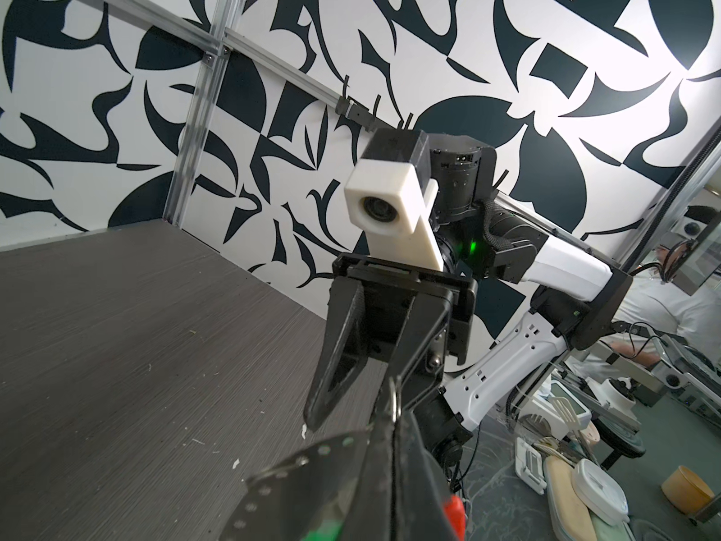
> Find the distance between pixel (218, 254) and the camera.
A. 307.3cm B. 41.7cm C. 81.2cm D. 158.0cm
C.
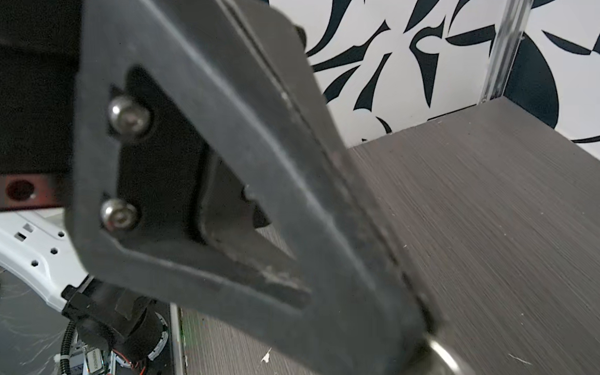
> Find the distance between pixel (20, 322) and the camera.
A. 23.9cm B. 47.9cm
B.
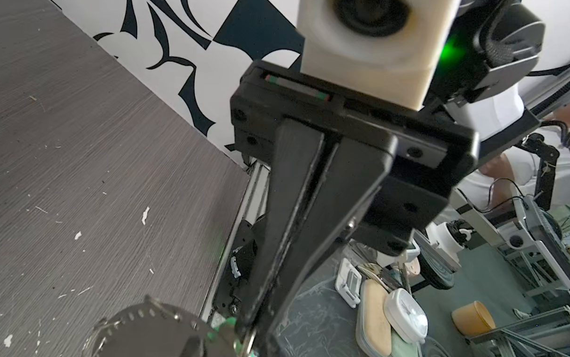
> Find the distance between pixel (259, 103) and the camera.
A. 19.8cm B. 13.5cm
B.
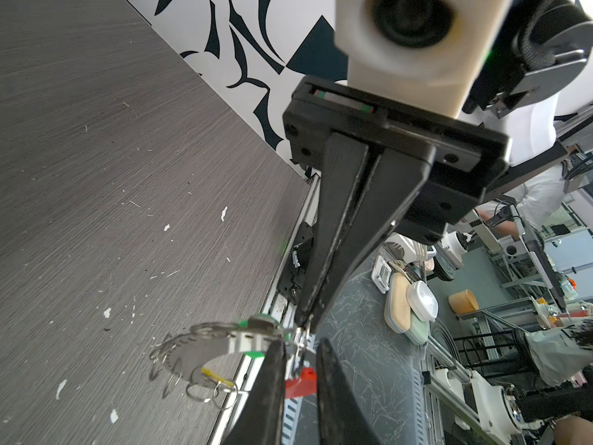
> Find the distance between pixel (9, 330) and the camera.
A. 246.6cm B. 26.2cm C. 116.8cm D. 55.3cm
B.
